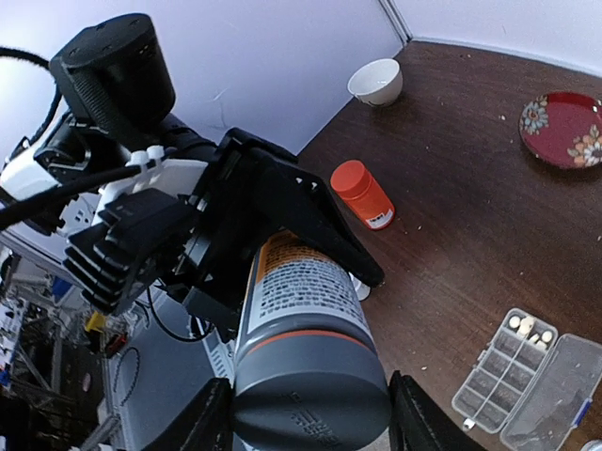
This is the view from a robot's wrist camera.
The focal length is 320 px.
I'd like to know which is nearer the camera: the white bowl or the bottle at <354, 183>.
1: the white bowl
2: the bottle
2

Does the bottle at <354, 183> measure wider than 2 cm across?
1: No
2: Yes
2

